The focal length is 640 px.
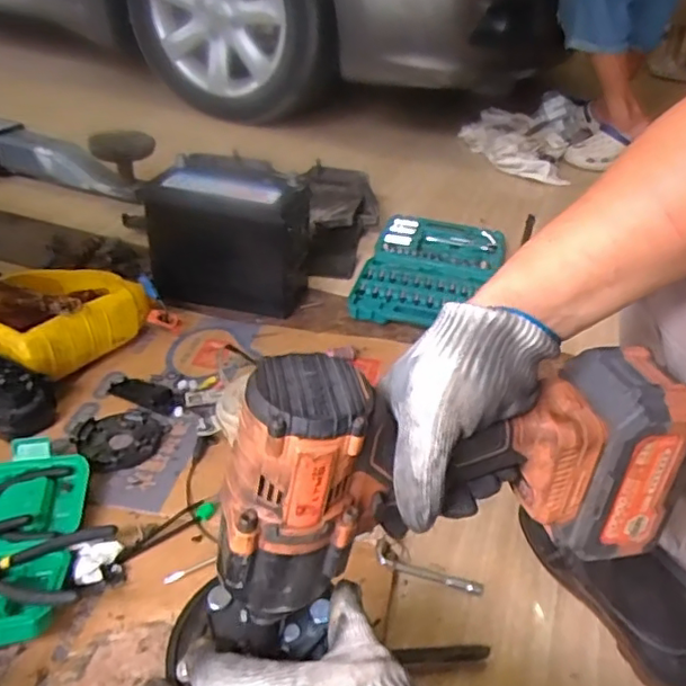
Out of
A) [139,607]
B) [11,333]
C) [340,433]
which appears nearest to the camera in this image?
[340,433]

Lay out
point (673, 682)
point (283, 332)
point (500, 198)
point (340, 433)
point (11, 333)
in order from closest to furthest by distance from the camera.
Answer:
point (340, 433) → point (673, 682) → point (11, 333) → point (283, 332) → point (500, 198)

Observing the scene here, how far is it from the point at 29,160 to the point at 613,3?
164.9 cm

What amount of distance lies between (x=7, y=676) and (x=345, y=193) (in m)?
1.08

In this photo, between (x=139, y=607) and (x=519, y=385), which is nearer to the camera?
(x=519, y=385)

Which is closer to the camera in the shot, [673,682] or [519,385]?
[519,385]

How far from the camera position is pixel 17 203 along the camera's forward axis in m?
1.33

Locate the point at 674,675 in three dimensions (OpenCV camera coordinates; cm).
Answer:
(30.4, 30.1, 58.7)

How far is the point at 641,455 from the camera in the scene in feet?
1.24

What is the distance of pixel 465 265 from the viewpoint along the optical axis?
1.24 m

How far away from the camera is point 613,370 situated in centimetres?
39.4

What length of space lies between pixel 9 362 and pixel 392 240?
0.73 meters

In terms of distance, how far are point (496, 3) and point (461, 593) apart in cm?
167.4

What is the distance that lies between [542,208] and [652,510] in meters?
1.34

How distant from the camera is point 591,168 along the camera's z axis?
1.85 meters

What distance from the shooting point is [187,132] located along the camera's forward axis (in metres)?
2.01

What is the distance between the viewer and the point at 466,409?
1.130 feet

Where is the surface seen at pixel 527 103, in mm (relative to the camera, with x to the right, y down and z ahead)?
(768, -1000, 2480)

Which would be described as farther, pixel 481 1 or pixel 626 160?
pixel 481 1

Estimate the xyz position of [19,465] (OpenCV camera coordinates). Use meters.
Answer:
(-0.339, 0.125, 0.747)

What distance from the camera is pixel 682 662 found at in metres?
0.57

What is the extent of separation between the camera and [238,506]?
34.8cm

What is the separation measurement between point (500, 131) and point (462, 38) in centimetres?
31.9
